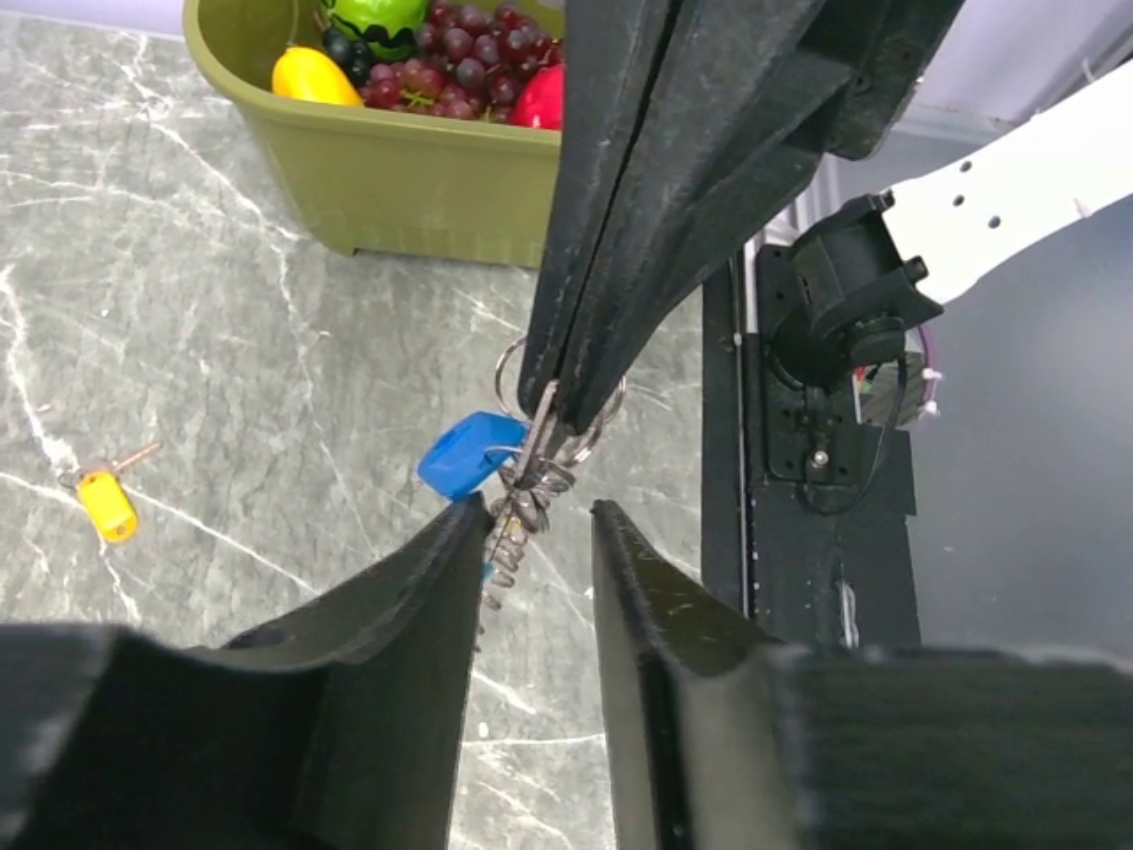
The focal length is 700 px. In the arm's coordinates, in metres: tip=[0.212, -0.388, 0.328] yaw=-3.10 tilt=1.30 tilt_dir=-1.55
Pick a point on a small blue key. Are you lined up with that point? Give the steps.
Small blue key: pixel (457, 464)
Going straight down, the gripper lands at: (536, 511)
Gap right in the picture ~ -0.016 m
Gap up in the picture ~ 0.003 m
Picture right, in the arm's axes = (cos(yaw), sin(yaw)) = (cos(-3.10), sin(-3.10)) = (-0.999, -0.042)
Picture up, in the arm's axes = (-sin(yaw), cos(yaw)) = (0.042, -0.999)
Move = gap right * picture right + gap up * picture up = -0.016 * (-0.999, -0.042) + 0.003 * (0.042, -0.999) = (0.016, -0.002) m
Target = tip + move = (0.212, -0.388) + (0.016, -0.002) = (0.228, -0.390) m
Distance to move = sqrt(0.016**2 + (-0.002)**2) = 0.016 m
Lined up (within 0.02 m)? 0.016 < 0.02, so yes
